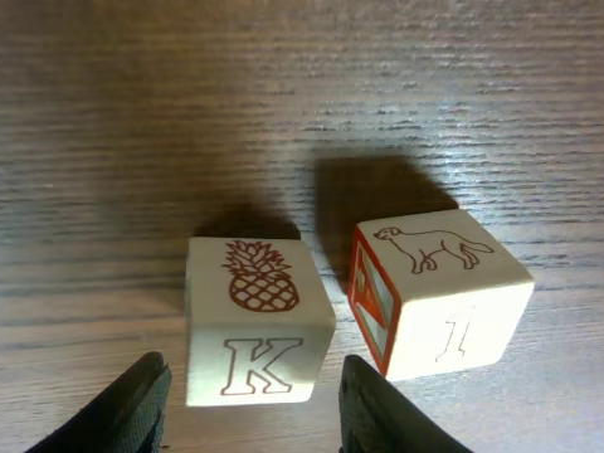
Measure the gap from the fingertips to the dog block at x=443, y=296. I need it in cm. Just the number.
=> 4.6
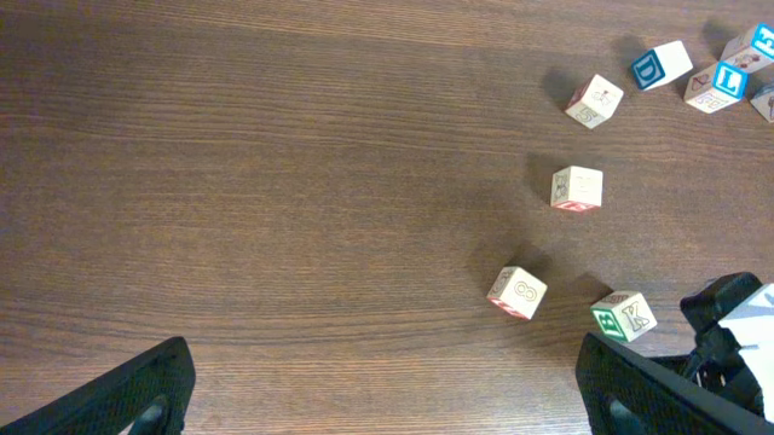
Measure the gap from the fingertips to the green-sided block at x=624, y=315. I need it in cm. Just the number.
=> 29.5
